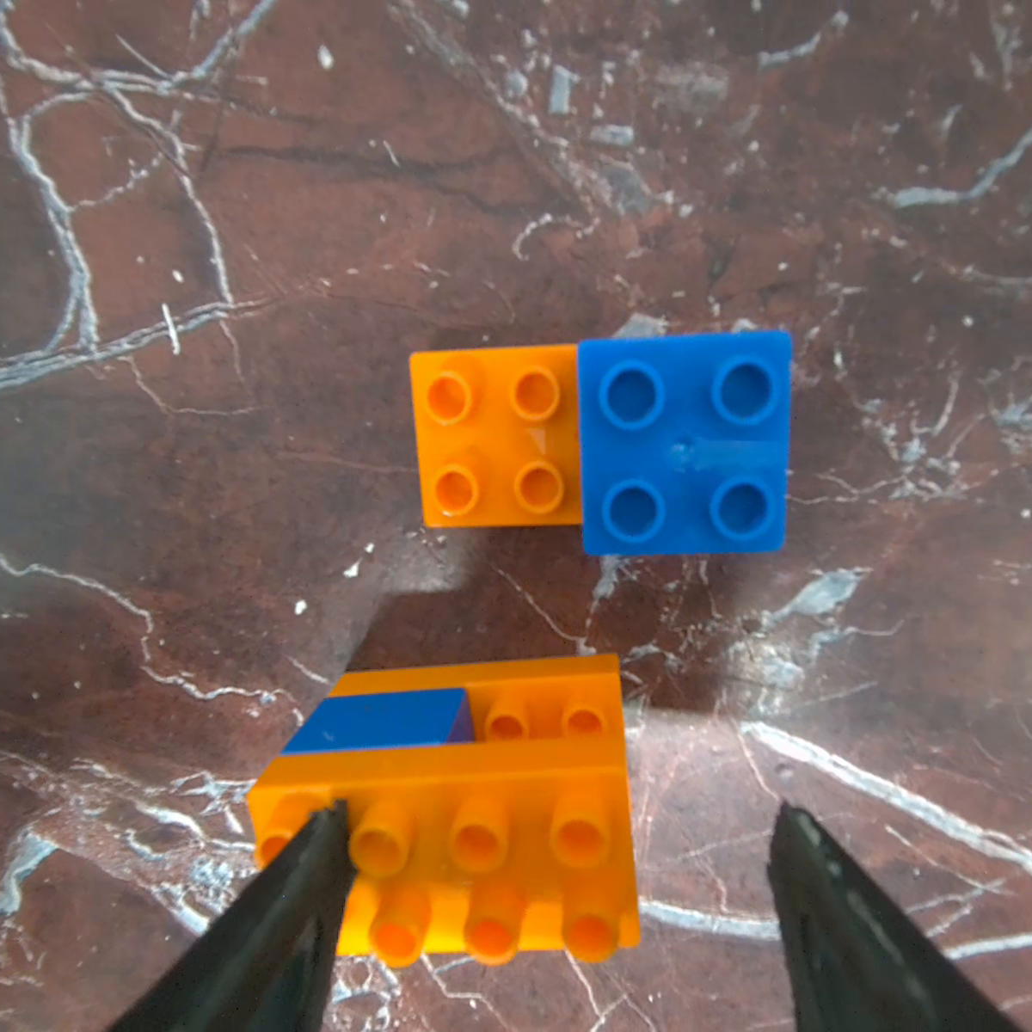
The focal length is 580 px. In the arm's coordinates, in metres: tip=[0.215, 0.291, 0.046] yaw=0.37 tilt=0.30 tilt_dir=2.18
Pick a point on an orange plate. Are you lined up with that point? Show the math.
Orange plate: at (494, 844)
Spot straight below the gripper: (560, 837)
Error right in the image ≈ -0.010 m
Error up in the image ≈ -0.001 m
Image right, in the arm's axes = (cos(yaw), sin(yaw)) = (cos(0.37), sin(0.37)) = (0.932, 0.362)
Image up, in the arm's axes = (-sin(yaw), cos(yaw)) = (-0.362, 0.932)
Move = error right × image right + error up × image up = -0.010 × (0.932, 0.362) + (-0.001) × (-0.362, 0.932) = (-0.009, -0.005) m
New position = tip + move = (0.215, 0.291) + (-0.009, -0.005) = (0.206, 0.286) m
Distance to move = √((-0.009)² + (-0.005)²) = 0.010 m
Lined up (within 0.02 m)? 0.010 < 0.02, so yes
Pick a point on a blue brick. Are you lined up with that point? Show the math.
Blue brick: at (402, 718)
Spot straight below the gripper: (560, 837)
Error right in the image ≈ -0.032 m
Error up in the image ≈ 0.009 m
Image right, in the arm's axes = (cos(yaw), sin(yaw)) = (cos(0.37), sin(0.37)) = (0.932, 0.362)
Image up, in the arm's axes = (-sin(yaw), cos(yaw)) = (-0.362, 0.932)
Move = error right × image right + error up × image up = -0.032 × (0.932, 0.362) + 0.009 × (-0.362, 0.932) = (-0.033, -0.003) m
New position = tip + move = (0.215, 0.291) + (-0.033, -0.003) = (0.182, 0.288) m
Distance to move = √((-0.033)² + (-0.003)²) = 0.033 m
Lined up (within 0.02 m)? 0.033 ≥ 0.02, so no
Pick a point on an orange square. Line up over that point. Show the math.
Orange square: at (499, 460)
Spot straight below the gripper: (560, 837)
Error right in the image ≈ -0.013 m
Error up in the image ≈ 0.054 m
Image right, in the arm's axes = (cos(yaw), sin(yaw)) = (cos(0.37), sin(0.37)) = (0.932, 0.362)
Image up, in the arm's axes = (-sin(yaw), cos(yaw)) = (-0.362, 0.932)
Move = error right × image right + error up × image up = -0.013 × (0.932, 0.362) + 0.054 × (-0.362, 0.932) = (-0.032, 0.046) m
New position = tip + move = (0.215, 0.291) + (-0.032, 0.046) = (0.183, 0.337) m
Distance to move = √((-0.032)² + 0.046²) = 0.056 m
Lined up already (within 0.02 m)? 0.056 ≥ 0.02, so no
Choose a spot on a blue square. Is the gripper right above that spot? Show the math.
Blue square: at (683, 414)
Spot straight below the gripper: (560, 837)
Error right in the image ≈ 0.018 m
Error up in the image ≈ 0.064 m
Image right, in the arm's axes = (cos(yaw), sin(yaw)) = (cos(0.37), sin(0.37)) = (0.932, 0.362)
Image up, in the arm's axes = (-sin(yaw), cos(yaw)) = (-0.362, 0.932)
Move = error right × image right + error up × image up = 0.018 × (0.932, 0.362) + 0.064 × (-0.362, 0.932) = (-0.006, 0.066) m
New position = tip + move = (0.215, 0.291) + (-0.006, 0.066) = (0.209, 0.357) m
Distance to move = √((-0.006)² + 0.066²) = 0.066 m
Lined up (within 0.02 m)? 0.066 ≥ 0.02, so no
